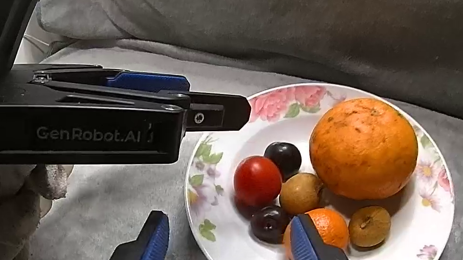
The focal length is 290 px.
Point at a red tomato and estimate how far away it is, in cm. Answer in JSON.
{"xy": [257, 180], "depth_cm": 17.8}
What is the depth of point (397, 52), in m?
0.219
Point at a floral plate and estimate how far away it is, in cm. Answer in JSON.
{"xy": [284, 112], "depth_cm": 23.1}
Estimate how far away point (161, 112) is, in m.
0.092
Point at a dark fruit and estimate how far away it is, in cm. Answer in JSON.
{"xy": [268, 223], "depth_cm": 16.8}
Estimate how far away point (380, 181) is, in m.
0.146
